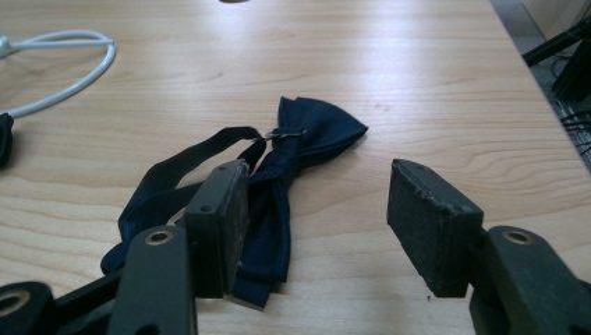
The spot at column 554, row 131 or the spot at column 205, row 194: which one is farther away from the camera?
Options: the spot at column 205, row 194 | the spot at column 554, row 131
the spot at column 554, row 131

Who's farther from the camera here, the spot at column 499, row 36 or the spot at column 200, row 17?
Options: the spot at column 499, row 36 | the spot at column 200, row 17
the spot at column 200, row 17

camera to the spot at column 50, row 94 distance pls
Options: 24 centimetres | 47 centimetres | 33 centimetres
24 centimetres

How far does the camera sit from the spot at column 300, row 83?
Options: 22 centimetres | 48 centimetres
22 centimetres

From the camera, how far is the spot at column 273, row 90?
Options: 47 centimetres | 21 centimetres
21 centimetres

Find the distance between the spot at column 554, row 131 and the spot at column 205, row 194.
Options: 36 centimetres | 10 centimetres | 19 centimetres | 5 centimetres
19 centimetres

